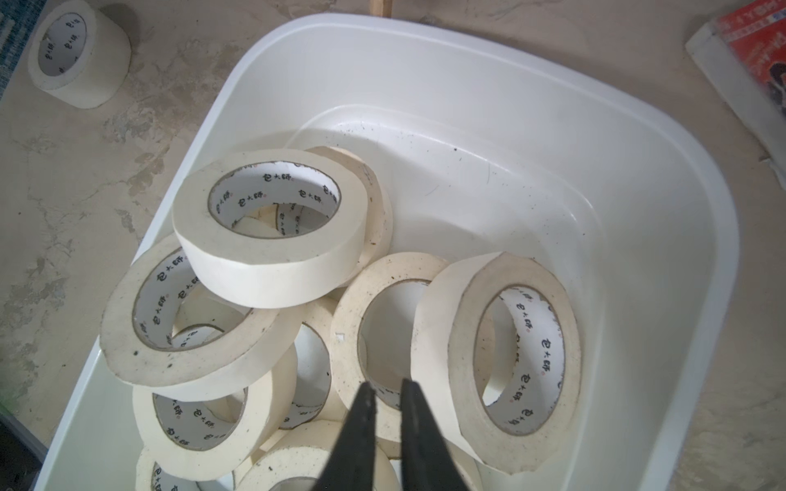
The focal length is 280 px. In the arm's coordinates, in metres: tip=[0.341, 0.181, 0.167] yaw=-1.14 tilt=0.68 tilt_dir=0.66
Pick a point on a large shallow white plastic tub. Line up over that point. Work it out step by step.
Large shallow white plastic tub: pixel (520, 159)
Spot straight below the gripper: (411, 358)
Error right in the image ≈ 0.087 m
Error up in the image ≈ 0.144 m
Image right, in the arm's axes = (cos(yaw), sin(yaw)) = (cos(-1.14), sin(-1.14)) = (0.418, -0.909)
Image up, in the arm's axes = (-sin(yaw), cos(yaw)) = (0.909, 0.418)
Move = error right × image right + error up × image up = 0.087 × (0.418, -0.909) + 0.144 × (0.909, 0.418) = (0.167, -0.019) m
Target = tip + move = (0.341, 0.181) + (0.167, -0.019) = (0.508, 0.162) m
Distance to move = √(0.167² + (-0.019)²) = 0.168 m
Lined up to begin with (within 0.02 m)? 0.168 ≥ 0.02, so no
